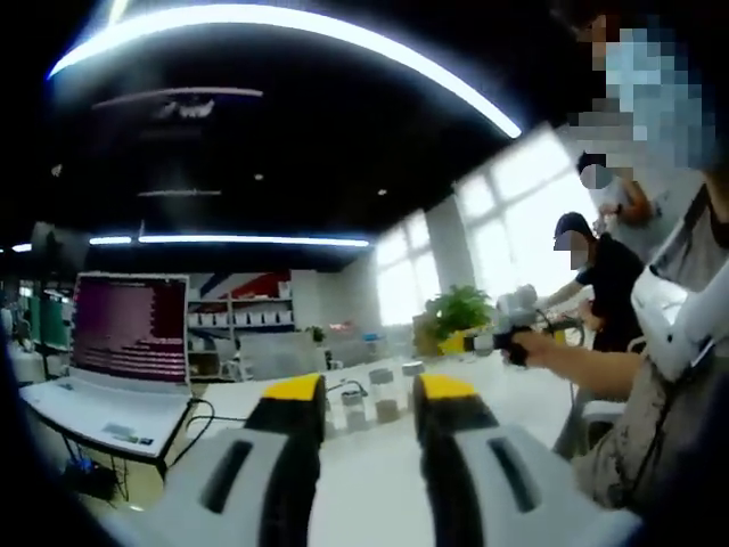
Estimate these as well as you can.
- What's the range from the camera to the spot at pixel (195, 317)? Measure in centimetres. A rough figure will do. Say it as you would aloud.
- Four hundred centimetres
- Need depth of the spot at pixel (515, 94) from the camera. Measure in centimetres. A rough figure will do. Say it as you would aloud.
- One hundred sixty-six centimetres
- What's the distance between the spot at pixel (379, 248) and the spot at pixel (515, 94)? Measure in centimetres. A rough figure will do. Say it as you would aloud.
- Three hundred sixty-nine centimetres
- What distance is the spot at pixel (529, 268) from the camera at? Measure in centimetres. A rough figure will do. Say it as you would aloud.
- Two hundred twenty centimetres
